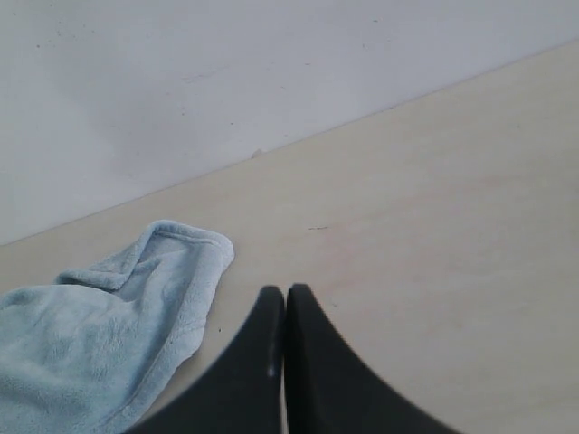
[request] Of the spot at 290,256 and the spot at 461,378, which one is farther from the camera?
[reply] The spot at 290,256 is deeper.
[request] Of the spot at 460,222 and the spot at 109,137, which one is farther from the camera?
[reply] The spot at 109,137 is deeper.
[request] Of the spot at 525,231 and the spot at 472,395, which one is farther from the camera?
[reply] The spot at 525,231 is deeper.
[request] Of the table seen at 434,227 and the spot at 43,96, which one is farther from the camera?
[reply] The spot at 43,96 is deeper.
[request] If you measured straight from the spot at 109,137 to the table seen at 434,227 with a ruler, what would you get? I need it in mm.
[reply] They're about 555 mm apart.
